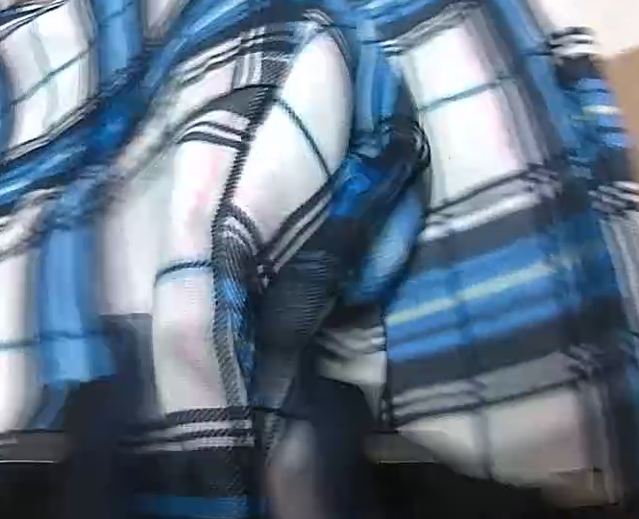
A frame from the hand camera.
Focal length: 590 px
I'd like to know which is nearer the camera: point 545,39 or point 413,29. point 545,39
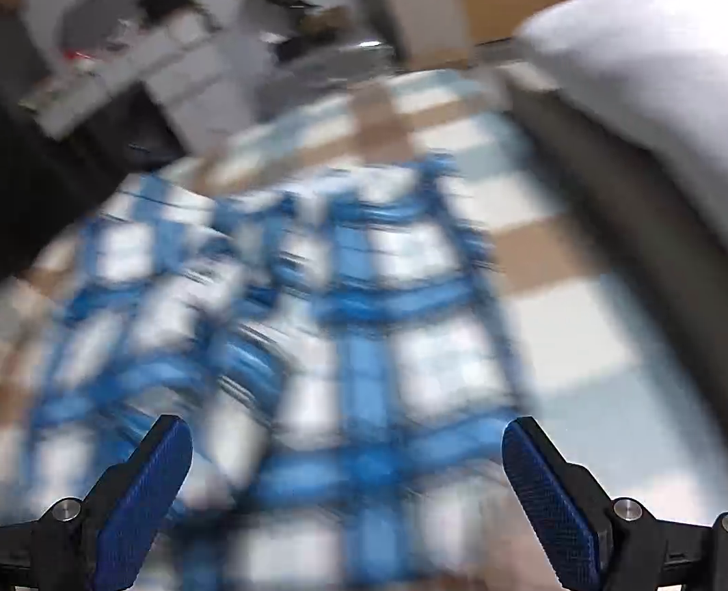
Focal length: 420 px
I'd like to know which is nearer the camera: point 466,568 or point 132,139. point 466,568
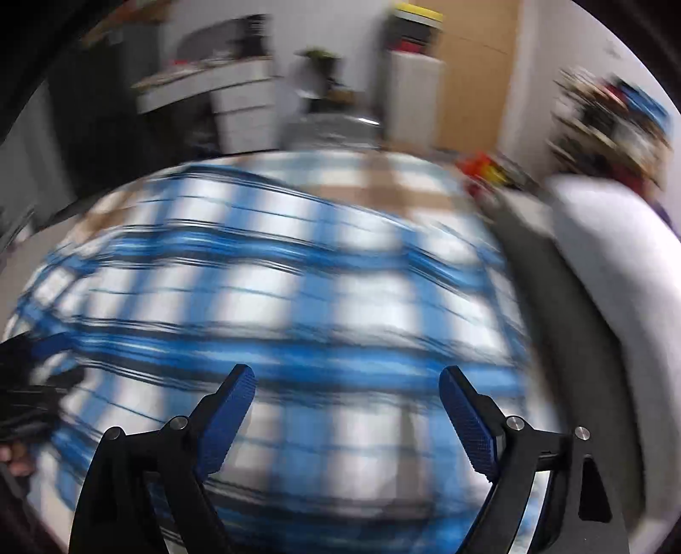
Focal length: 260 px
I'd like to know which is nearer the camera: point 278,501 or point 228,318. point 278,501
